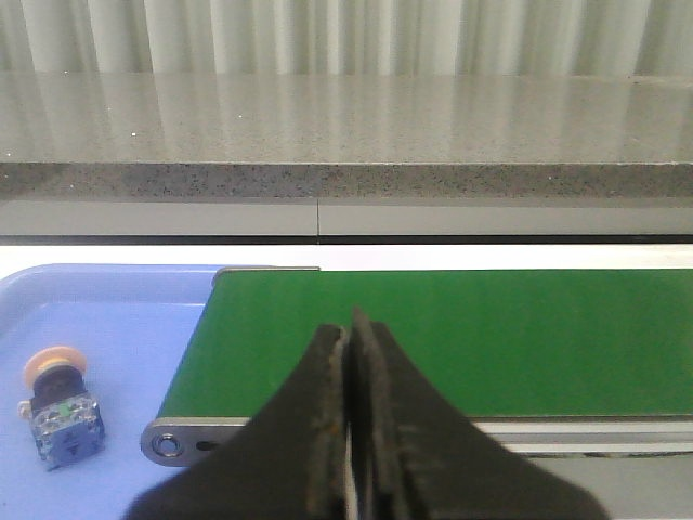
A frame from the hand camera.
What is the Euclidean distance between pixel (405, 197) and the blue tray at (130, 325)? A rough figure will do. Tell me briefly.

Approximately 30 centimeters.

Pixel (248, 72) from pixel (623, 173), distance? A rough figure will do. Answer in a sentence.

It comes to 71 centimeters.

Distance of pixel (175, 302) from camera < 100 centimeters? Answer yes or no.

Yes

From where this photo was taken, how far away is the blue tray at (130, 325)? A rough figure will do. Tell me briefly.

Somewhere near 45 centimeters.

